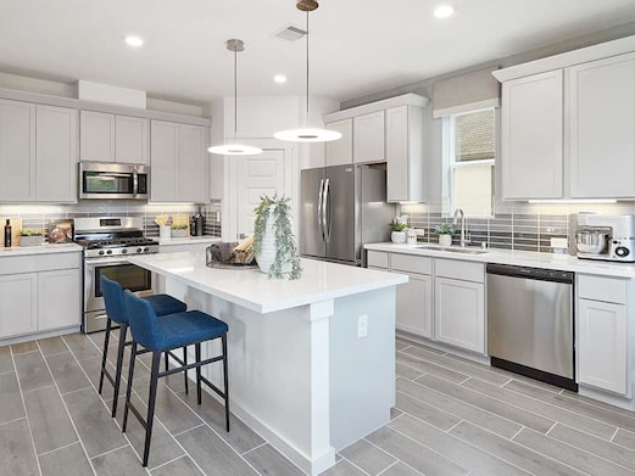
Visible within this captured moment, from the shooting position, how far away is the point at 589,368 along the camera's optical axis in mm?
3030

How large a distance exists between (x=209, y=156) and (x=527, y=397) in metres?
4.44

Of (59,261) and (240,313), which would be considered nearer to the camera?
(240,313)

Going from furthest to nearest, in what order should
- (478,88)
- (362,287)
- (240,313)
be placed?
(478,88) → (240,313) → (362,287)

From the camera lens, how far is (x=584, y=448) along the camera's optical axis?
2.42 metres

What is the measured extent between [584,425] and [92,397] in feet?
10.4

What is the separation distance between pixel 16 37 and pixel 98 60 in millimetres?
679

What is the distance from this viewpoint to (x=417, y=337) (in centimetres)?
419

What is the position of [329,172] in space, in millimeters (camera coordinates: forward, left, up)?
(4860, -133, 740)

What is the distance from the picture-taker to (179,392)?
9.94 feet

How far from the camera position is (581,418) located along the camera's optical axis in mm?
2772

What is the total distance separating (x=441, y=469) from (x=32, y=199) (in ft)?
14.6

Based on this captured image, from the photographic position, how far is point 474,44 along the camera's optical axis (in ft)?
12.2

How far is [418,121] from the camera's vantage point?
4619 millimetres

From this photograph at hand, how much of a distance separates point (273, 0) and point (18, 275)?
3.40m

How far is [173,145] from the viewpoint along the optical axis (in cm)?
533

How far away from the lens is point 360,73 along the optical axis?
449 cm

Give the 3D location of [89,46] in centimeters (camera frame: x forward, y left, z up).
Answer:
(365, 197, 165)

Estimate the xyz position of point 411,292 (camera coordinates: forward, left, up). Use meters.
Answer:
(4.14, -0.89, -0.52)

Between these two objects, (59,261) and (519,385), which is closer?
(519,385)

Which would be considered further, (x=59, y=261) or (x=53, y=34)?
(x=59, y=261)

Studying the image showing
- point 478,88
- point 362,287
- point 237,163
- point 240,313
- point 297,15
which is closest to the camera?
point 362,287

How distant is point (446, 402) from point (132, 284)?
11.4 feet
